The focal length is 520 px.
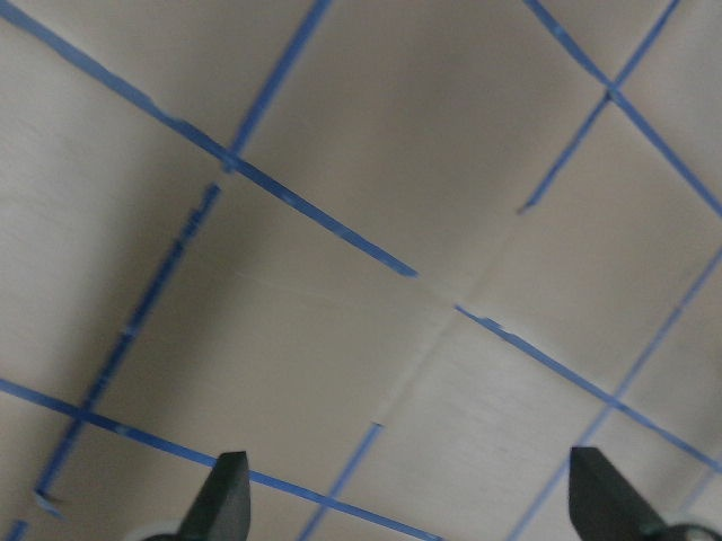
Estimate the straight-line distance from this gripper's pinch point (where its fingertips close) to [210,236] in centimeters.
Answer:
29.3

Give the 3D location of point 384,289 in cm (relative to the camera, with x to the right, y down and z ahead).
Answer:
(1.8, 1.5, 46.8)

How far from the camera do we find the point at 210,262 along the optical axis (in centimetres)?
41.4

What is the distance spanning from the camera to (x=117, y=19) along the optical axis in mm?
341

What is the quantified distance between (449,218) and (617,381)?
1.001 feet

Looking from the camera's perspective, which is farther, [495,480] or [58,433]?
[495,480]

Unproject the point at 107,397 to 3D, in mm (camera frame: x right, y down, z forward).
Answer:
(-209, 102, 426)

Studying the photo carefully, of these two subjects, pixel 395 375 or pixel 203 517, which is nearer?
pixel 203 517

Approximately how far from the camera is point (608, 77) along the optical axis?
1.519 ft

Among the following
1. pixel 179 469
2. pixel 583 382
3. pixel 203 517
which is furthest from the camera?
pixel 583 382

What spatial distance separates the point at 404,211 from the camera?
0.448m

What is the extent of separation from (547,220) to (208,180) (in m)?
0.308

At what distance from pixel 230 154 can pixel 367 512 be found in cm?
38.9

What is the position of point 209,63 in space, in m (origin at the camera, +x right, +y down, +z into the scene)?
(-0.108, -0.147, 0.366)

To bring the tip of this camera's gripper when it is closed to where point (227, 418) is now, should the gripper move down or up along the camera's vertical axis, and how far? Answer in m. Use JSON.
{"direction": "down", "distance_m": 0.073}

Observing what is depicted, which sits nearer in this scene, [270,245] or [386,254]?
[270,245]

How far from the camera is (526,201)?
48.1 cm

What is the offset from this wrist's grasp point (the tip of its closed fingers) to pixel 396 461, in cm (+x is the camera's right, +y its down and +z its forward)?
(2.1, 13.7, 37.9)

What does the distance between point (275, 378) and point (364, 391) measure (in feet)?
0.289

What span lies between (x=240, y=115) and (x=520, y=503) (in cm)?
52.7

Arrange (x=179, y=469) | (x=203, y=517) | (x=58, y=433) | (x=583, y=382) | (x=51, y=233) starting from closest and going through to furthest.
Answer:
(x=203, y=517) → (x=51, y=233) → (x=58, y=433) → (x=179, y=469) → (x=583, y=382)

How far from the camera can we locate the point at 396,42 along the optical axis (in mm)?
398

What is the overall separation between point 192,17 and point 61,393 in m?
0.302

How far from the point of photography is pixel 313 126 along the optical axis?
401 mm

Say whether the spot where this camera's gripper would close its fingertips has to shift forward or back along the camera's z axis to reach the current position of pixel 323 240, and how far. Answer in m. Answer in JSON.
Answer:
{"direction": "forward", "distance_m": 0.275}

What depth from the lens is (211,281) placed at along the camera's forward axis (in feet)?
1.375

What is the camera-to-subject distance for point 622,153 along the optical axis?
49.5cm
